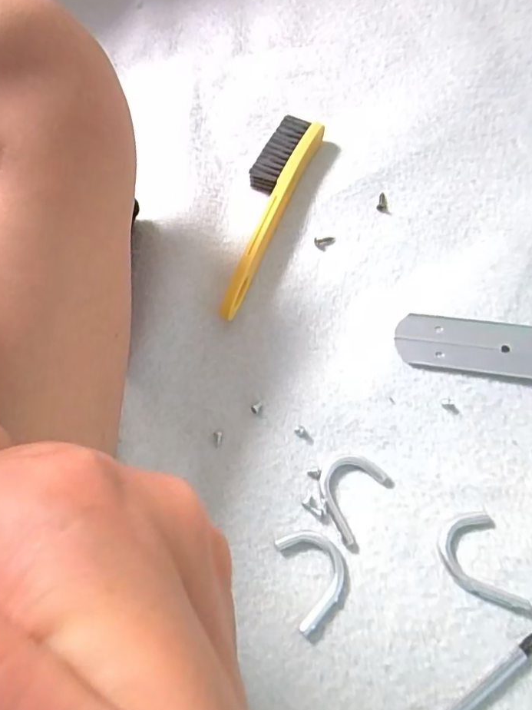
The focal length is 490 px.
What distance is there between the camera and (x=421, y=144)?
0.377 m

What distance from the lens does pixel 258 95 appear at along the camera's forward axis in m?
0.378

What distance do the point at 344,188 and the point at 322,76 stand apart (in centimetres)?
11.7

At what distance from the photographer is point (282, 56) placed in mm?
401

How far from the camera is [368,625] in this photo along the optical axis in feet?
0.867

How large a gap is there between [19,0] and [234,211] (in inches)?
7.35

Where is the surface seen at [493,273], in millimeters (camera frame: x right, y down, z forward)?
(148, -55, 339)

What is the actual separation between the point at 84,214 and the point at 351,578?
0.744 feet

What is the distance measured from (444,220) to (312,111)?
0.138 metres

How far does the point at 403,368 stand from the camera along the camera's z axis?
314 millimetres

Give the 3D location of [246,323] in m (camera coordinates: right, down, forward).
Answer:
(-0.014, -0.022, 0.321)

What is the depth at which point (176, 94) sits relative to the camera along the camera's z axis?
374 millimetres

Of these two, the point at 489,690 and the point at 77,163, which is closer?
the point at 77,163

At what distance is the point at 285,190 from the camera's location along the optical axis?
34.1 centimetres

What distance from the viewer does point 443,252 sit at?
1.143 feet

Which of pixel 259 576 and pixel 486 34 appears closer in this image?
pixel 259 576

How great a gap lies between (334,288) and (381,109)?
0.170m

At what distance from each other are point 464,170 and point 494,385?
16.7 cm

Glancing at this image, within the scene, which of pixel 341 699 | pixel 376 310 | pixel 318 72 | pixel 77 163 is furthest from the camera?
pixel 318 72

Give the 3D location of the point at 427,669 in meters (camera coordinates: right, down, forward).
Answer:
(0.074, 0.146, 0.257)

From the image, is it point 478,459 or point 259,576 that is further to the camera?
point 478,459

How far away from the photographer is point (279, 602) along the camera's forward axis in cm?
26.7

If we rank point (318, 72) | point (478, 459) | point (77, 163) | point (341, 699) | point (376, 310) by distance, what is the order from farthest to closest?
1. point (318, 72)
2. point (376, 310)
3. point (478, 459)
4. point (341, 699)
5. point (77, 163)
